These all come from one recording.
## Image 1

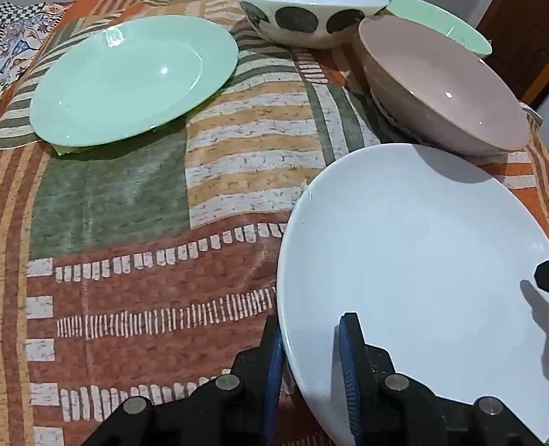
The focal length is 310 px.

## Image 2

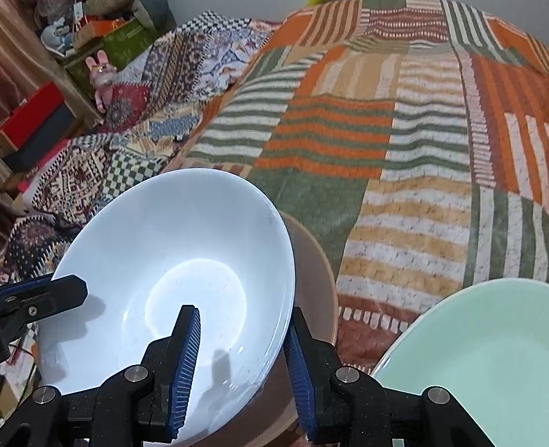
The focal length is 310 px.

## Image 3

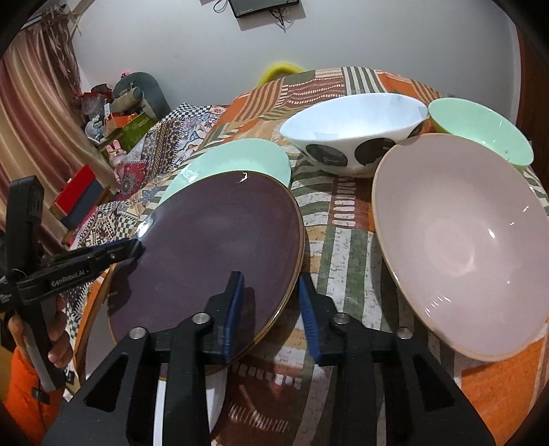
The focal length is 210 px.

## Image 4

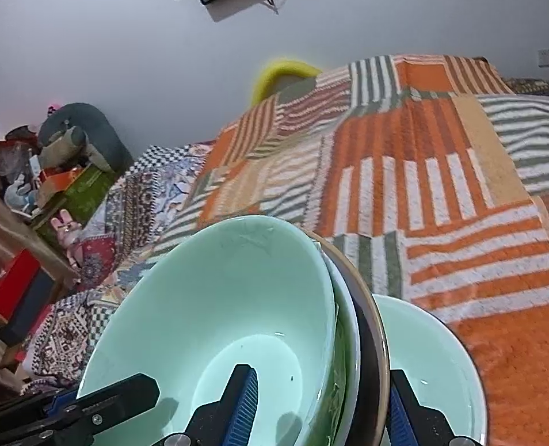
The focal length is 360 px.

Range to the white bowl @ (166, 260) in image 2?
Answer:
18.0 cm
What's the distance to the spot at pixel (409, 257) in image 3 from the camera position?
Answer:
11.5 cm
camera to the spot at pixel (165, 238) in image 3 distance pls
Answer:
19.2 cm
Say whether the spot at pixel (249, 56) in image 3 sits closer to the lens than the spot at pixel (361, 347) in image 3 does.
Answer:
nope
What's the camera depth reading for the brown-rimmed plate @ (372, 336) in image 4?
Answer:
9.9 cm
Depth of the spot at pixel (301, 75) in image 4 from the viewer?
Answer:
152.7 cm
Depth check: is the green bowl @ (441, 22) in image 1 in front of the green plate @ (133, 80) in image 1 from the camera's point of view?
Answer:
nope
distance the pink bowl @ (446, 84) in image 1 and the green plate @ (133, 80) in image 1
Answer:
27.4 cm
